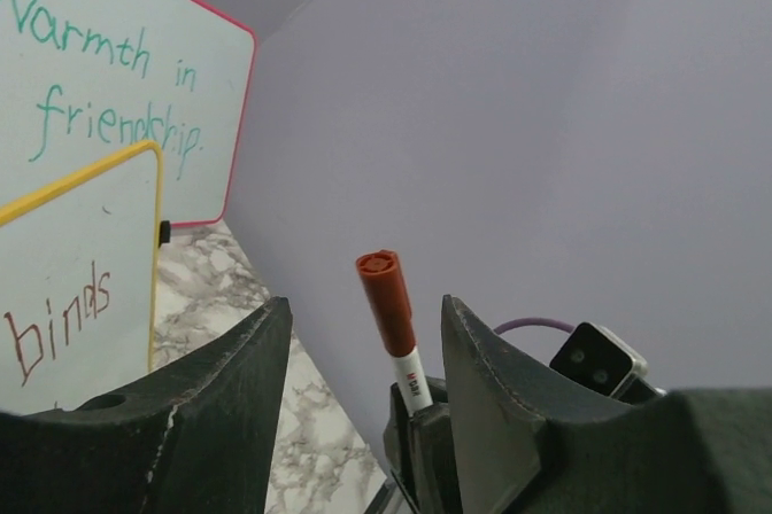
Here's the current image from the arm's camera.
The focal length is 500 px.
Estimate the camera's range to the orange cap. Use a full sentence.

In this image, the depth of the orange cap is roughly 143 millimetres.

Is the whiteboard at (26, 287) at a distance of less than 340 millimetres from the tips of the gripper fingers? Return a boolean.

true

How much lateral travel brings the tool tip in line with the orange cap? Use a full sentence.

Seen from the wrist camera, the orange cap is offset from the fingertips by 5 millimetres to the right.

